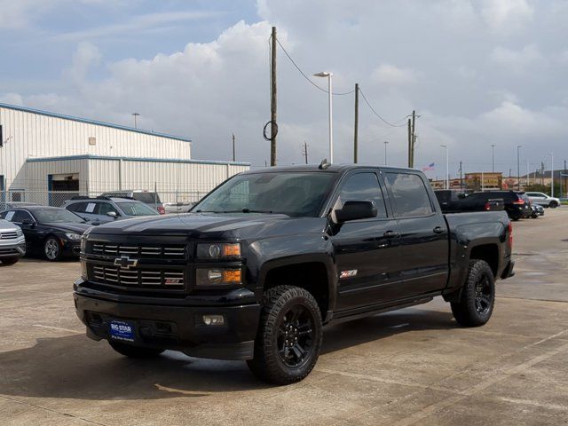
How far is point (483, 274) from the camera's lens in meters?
8.23

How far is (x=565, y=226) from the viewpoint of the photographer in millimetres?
31547

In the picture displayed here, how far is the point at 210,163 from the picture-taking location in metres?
43.8

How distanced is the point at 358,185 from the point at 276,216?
1139 mm

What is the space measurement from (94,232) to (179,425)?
2042 mm

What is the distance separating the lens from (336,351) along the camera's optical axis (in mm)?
6898

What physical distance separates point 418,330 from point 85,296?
406cm

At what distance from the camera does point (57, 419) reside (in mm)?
4832

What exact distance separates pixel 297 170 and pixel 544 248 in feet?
49.4

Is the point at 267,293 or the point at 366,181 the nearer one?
the point at 267,293

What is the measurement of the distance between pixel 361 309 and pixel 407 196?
1524 mm

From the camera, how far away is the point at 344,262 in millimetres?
6137

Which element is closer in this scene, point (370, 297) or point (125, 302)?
point (125, 302)

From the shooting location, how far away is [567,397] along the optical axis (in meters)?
5.25

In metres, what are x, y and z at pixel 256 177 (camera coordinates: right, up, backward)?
(-0.28, 0.37, -7.00)

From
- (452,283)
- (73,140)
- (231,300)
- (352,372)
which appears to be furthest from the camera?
(73,140)

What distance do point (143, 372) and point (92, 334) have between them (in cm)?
62

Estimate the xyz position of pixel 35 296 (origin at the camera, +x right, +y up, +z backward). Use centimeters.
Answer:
(-400, -135, -1081)

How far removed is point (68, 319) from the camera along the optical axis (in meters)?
8.74

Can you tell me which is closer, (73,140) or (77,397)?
(77,397)

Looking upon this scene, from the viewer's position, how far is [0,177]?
39656mm

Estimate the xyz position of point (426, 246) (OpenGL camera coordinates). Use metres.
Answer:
(1.53, -0.36, -7.22)

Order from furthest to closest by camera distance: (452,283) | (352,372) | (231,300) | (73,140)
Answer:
1. (73,140)
2. (452,283)
3. (352,372)
4. (231,300)
